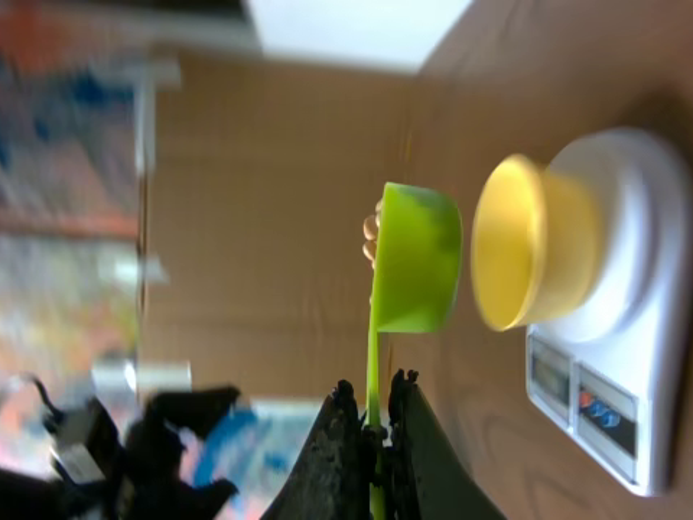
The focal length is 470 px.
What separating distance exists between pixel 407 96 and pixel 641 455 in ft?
3.113

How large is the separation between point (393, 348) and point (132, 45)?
0.918 meters

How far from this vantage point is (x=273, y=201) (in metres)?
1.092

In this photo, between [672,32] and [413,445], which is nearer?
[413,445]

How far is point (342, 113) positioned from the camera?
3.520ft

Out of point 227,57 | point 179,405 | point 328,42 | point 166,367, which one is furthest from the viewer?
point 166,367

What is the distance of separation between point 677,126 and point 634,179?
0.181ft

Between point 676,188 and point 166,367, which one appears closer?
point 676,188

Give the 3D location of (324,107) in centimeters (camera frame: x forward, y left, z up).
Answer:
(107.0, 5.0, 34.8)

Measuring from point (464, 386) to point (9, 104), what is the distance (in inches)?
44.96

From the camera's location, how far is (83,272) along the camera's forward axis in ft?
3.638

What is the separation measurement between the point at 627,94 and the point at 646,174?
100 millimetres

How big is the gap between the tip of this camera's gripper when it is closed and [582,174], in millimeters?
277

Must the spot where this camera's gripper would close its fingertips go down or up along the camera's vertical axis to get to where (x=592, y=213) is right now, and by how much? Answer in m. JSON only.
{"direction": "up", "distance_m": 0.063}

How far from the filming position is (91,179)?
1.089 meters

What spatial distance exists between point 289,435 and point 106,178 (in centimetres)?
75.3

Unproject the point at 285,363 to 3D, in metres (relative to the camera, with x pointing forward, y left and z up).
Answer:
(1.142, 0.147, -0.250)

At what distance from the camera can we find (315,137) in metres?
1.077

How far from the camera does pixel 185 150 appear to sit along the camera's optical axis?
1076 millimetres

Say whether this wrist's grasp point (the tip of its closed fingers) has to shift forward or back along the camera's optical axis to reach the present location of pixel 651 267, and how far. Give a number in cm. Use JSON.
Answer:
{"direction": "forward", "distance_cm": 15.9}

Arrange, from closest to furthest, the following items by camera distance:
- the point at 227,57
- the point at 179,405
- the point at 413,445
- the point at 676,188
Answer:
the point at 413,445, the point at 676,188, the point at 179,405, the point at 227,57

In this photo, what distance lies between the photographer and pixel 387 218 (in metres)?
0.123

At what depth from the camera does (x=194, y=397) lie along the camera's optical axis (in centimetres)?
44.1

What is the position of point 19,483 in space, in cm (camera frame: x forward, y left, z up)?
(38.1, 26.2, -17.9)

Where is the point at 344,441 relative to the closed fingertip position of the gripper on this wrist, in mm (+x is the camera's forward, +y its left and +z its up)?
(-19, 3, 5)

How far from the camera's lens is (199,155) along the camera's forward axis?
1.077 meters

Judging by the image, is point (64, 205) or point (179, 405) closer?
point (179, 405)
